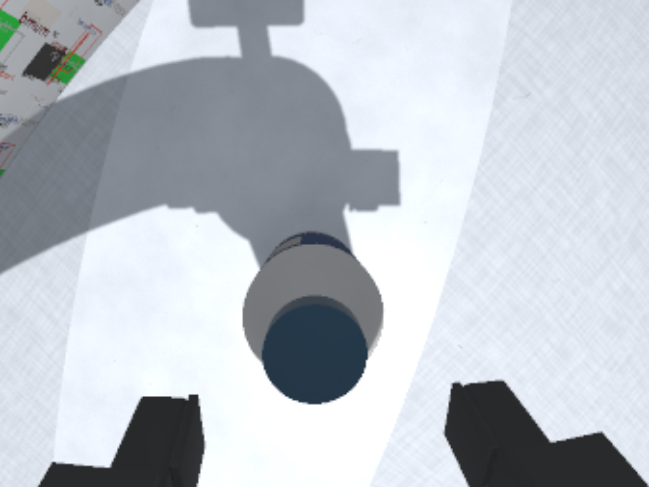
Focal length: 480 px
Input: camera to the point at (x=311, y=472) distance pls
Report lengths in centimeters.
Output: It's about 29.1 centimeters away.
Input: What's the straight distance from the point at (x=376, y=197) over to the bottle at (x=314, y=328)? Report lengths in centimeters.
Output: Around 15.5 centimeters.
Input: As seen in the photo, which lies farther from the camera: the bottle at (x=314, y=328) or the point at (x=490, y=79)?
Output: The point at (x=490, y=79) is deeper.
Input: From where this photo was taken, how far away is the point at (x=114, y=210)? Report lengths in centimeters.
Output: Estimated at 27.2 centimeters.
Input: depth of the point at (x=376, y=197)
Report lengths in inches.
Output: Estimated at 10.9 inches.
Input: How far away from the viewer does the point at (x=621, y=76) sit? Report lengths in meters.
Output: The camera is 0.276 meters from the point at (x=621, y=76).
